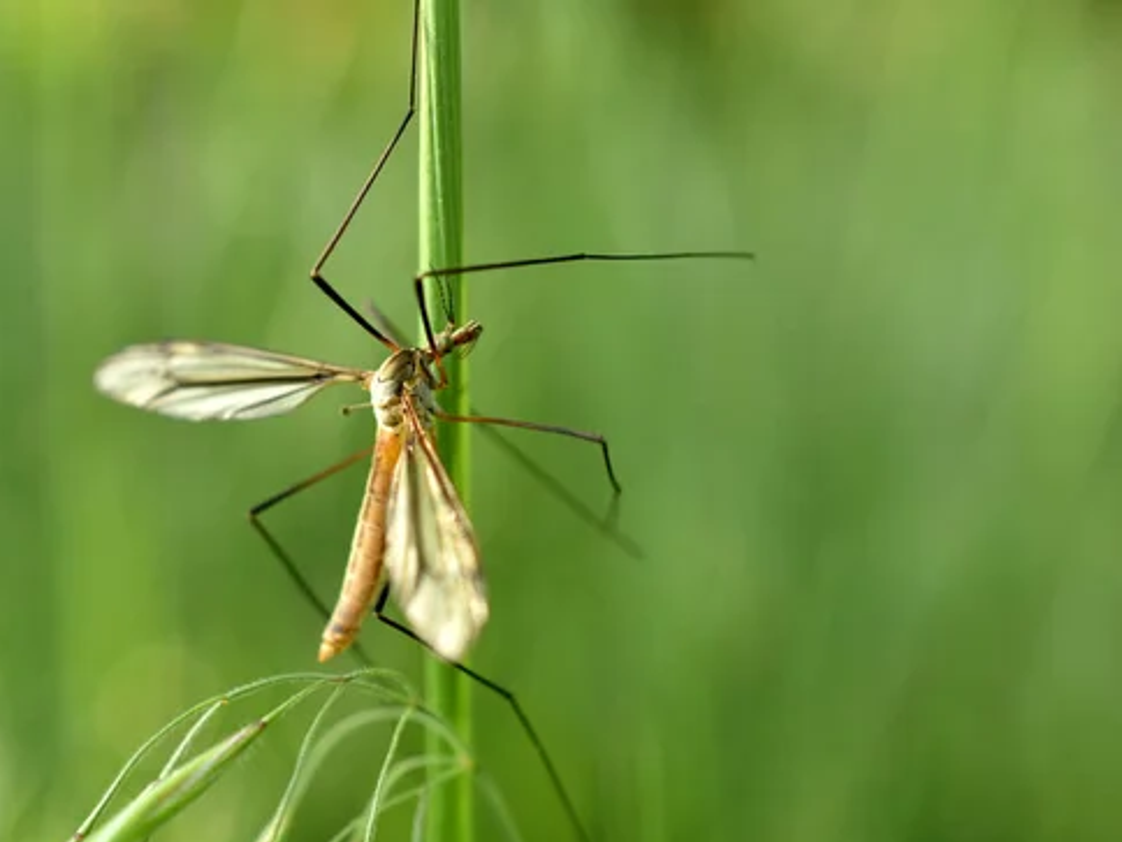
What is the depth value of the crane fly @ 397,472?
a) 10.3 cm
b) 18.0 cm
a) 10.3 cm
